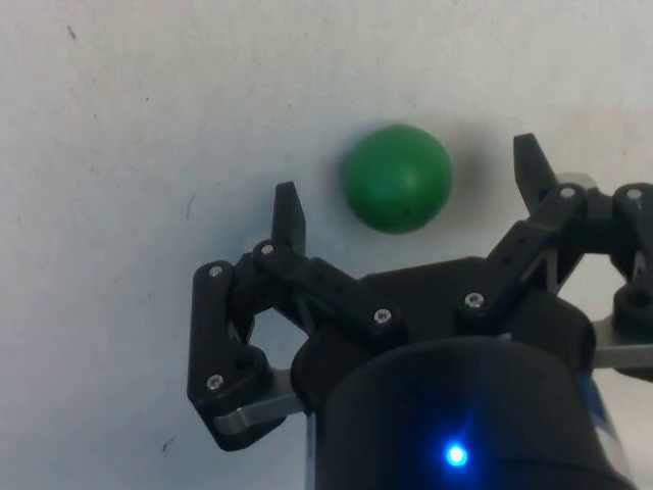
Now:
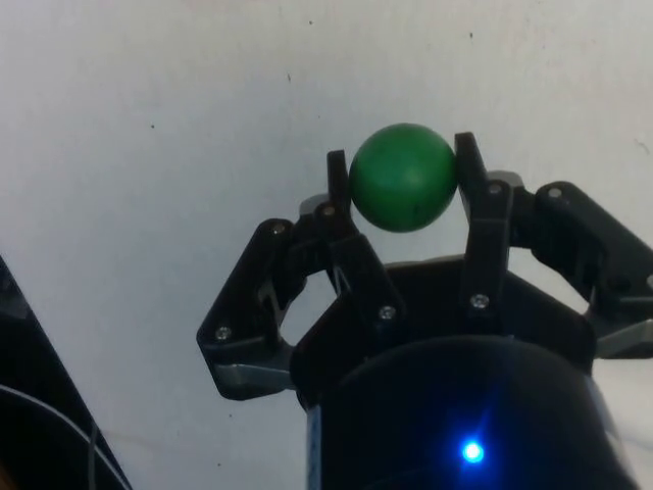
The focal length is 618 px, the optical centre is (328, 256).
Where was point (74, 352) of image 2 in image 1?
out of view
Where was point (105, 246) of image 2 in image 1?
out of view
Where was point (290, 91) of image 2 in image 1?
[79, 65]
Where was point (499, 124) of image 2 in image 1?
[468, 74]
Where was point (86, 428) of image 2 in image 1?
out of view
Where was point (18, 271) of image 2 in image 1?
out of view
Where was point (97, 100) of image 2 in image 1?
out of view
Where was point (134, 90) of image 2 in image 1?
out of view
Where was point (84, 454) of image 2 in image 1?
out of view
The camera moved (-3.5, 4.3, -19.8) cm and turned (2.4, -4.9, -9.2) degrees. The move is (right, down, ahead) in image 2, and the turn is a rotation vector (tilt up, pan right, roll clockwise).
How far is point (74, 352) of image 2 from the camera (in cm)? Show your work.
Same point in image 1: out of view, so can't triangulate
Depth by eye ~ 62.4 cm
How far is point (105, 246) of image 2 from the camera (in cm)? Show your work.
Same point in image 1: out of view, so can't triangulate
Depth by eye ~ 54.3 cm
